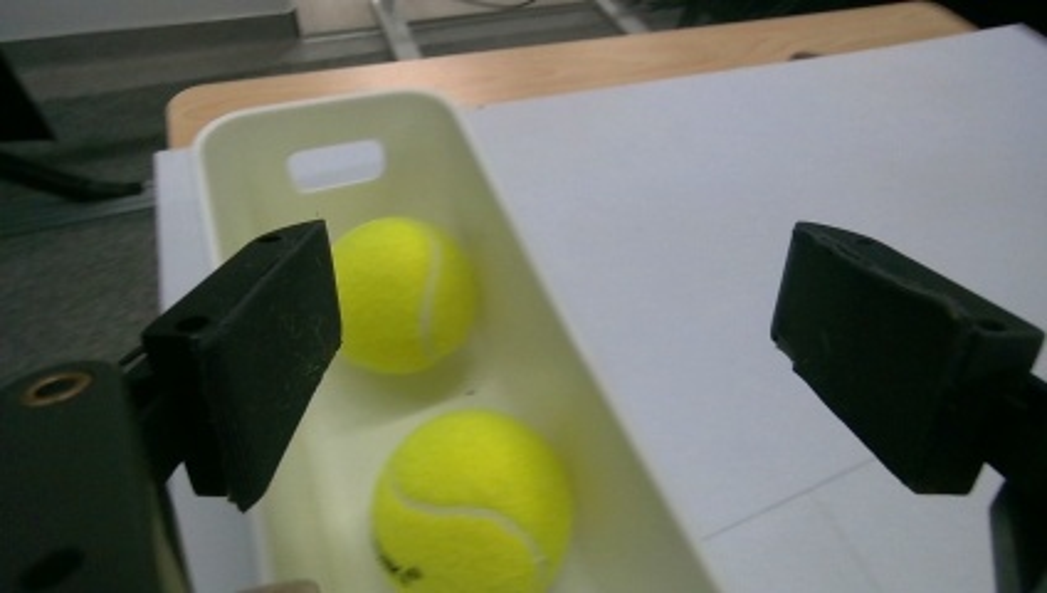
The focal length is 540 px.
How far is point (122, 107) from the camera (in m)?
1.36
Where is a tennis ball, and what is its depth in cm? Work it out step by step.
Location: (470, 505)
Edge pixels: (374, 501), (571, 501)
Apparent size = 571 - 374 = 197 px
True size ≈ 6.6 cm
Depth = focal length · true size / apparent size = 540 · 6.6 / 197 = 18.1 cm
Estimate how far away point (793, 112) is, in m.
0.42
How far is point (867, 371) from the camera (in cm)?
7.9
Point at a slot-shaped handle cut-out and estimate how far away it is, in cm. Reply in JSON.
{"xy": [324, 166], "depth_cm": 32.4}
